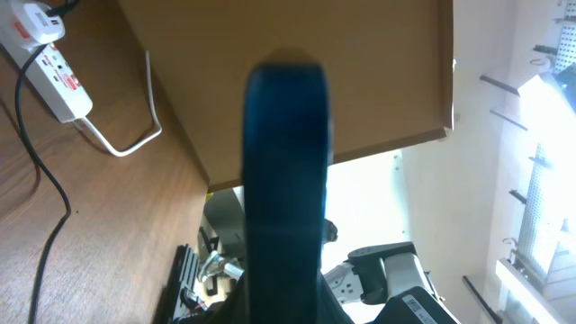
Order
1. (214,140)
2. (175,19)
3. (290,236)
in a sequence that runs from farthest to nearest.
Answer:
1. (214,140)
2. (175,19)
3. (290,236)

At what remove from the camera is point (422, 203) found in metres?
3.044

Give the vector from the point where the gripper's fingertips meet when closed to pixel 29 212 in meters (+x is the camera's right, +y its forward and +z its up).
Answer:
(-0.297, 0.237, -0.024)

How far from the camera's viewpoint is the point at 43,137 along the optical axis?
380mm

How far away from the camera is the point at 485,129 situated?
264.9cm

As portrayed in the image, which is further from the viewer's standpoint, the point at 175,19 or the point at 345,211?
the point at 345,211

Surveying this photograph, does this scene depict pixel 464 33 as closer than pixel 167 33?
No

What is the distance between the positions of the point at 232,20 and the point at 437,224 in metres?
3.194

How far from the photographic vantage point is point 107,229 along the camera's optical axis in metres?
0.444

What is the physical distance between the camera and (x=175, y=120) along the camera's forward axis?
822 millimetres

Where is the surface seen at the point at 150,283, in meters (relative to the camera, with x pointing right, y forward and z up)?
(-0.242, 0.508, -0.212)

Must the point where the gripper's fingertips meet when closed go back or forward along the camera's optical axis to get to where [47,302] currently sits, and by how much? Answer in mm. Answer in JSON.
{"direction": "forward", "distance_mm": 227}

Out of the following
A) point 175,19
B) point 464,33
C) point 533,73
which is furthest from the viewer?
point 464,33

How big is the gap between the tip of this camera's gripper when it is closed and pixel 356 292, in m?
0.465

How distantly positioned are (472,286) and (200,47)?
430.6cm

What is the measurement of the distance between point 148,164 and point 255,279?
0.624 m

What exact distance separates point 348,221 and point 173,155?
8.637ft

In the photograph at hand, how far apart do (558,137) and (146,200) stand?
2.243 metres

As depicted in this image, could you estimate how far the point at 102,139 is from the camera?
1.540 ft

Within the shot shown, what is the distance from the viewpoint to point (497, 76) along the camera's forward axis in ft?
7.918

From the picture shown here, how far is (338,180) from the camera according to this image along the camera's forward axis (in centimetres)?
287.7

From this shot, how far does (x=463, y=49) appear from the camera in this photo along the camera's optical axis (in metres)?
2.313

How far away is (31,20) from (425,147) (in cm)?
287.8

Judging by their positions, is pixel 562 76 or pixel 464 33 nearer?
pixel 562 76

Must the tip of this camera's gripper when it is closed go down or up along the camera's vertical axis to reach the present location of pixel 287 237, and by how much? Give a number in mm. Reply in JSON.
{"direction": "up", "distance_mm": 18}

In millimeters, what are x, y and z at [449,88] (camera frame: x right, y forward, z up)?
(450, 813, 207)

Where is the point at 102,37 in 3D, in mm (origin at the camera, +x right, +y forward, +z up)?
(-375, 580, 252)
